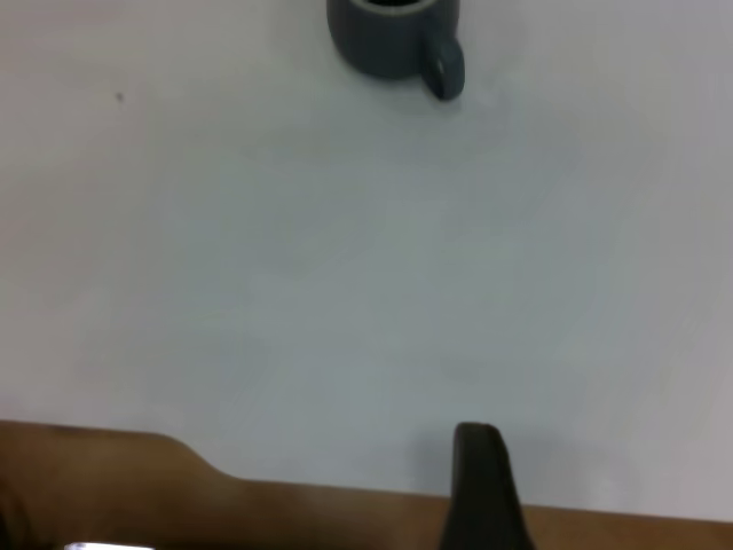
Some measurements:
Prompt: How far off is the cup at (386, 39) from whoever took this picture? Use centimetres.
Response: 47.0

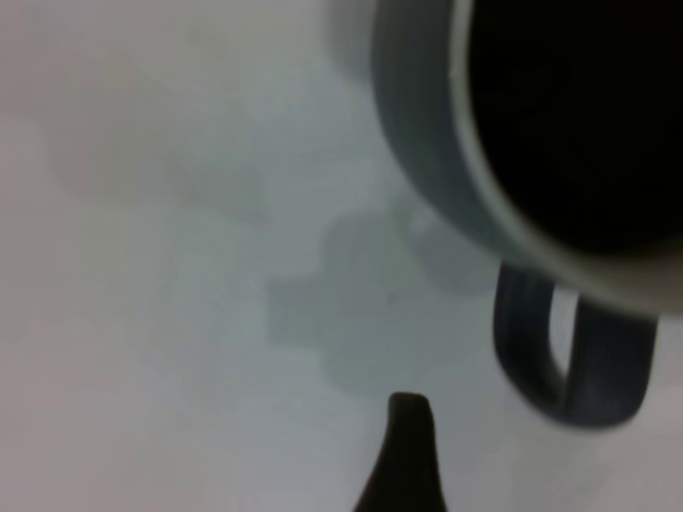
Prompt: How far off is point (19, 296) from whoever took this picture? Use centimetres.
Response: 20.4

